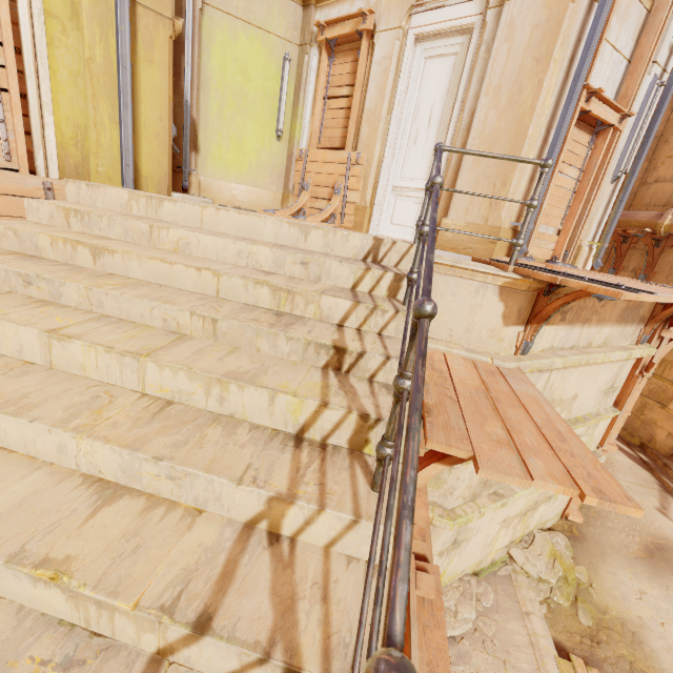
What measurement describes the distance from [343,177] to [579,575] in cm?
914

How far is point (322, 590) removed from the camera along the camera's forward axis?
1.43 metres

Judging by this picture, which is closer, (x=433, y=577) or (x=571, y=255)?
(x=433, y=577)

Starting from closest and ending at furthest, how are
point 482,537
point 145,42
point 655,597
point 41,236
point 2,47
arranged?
point 41,236 < point 2,47 < point 145,42 < point 482,537 < point 655,597

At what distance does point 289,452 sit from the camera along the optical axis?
6.12ft

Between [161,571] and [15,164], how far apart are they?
5.10 m

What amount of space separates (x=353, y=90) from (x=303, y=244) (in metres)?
5.97

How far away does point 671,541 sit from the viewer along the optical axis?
6.87 meters

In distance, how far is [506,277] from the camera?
11.3 ft

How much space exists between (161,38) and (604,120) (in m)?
7.19

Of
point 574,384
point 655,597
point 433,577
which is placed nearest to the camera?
point 433,577

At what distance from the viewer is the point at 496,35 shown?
5340 mm

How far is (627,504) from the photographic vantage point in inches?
72.4

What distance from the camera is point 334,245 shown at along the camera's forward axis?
3508mm

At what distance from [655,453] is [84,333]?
42.5 feet

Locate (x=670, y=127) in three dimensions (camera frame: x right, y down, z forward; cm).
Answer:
(1012, -632, 1020)

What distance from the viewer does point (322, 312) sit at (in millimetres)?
2758

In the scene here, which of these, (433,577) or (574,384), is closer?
(433,577)

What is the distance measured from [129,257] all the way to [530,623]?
288 inches

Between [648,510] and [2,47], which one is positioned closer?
[2,47]

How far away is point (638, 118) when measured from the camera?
632cm

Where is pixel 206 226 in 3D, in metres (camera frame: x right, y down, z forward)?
(-1.43, -1.21, 3.71)

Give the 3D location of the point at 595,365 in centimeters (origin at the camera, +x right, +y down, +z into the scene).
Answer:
(392, 44, 509)
